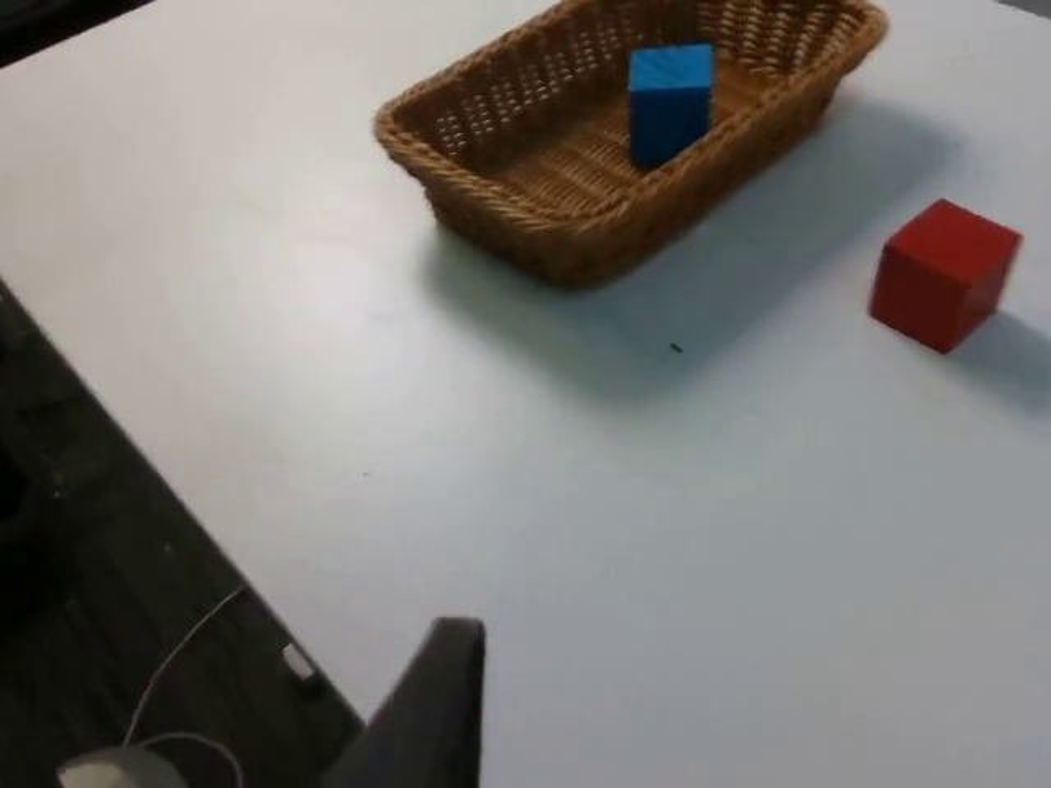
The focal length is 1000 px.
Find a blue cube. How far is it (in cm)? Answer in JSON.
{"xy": [672, 102], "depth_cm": 61.2}
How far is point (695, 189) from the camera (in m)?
0.589
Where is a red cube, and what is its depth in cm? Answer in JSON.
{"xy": [945, 273], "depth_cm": 49.7}
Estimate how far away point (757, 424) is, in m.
0.510
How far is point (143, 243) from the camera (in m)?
0.668
